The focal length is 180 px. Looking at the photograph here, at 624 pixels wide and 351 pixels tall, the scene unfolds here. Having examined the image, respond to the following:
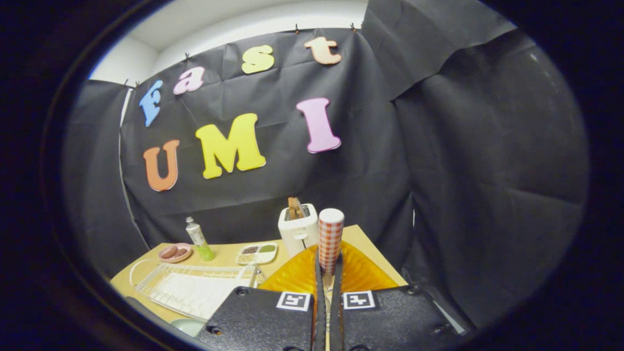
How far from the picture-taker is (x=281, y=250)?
2.039 ft

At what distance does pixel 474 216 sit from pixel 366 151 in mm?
630

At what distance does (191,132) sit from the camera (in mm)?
762

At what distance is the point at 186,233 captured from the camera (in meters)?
0.772

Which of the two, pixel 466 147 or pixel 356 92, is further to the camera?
pixel 356 92

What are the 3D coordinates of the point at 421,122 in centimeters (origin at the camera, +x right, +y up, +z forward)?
(46.0, 26.2, 61.9)

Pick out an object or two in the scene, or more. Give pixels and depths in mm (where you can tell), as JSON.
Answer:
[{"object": "desk", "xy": [224, 256], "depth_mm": 598}, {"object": "white toaster", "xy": [297, 228], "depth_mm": 490}, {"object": "green-based bottle", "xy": [199, 238], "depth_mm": 550}, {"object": "white wire dish rack", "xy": [192, 288]}, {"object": "red-checked cup", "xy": [330, 239], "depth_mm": 92}, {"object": "orange plate", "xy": [356, 275], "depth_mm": 87}]

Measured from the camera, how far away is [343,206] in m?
0.877

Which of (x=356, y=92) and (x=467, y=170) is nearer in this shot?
(x=467, y=170)

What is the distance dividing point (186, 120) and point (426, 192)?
1.323m

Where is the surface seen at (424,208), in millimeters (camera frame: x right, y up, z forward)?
(556, -192, 747)

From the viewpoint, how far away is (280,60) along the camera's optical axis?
80.0 cm

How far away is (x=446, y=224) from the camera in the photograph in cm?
56.1

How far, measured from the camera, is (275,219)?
2.744ft

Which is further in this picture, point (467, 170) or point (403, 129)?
point (403, 129)

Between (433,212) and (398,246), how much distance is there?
39.6cm

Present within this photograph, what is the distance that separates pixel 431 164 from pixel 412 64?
0.504 m

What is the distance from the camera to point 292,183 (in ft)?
2.755
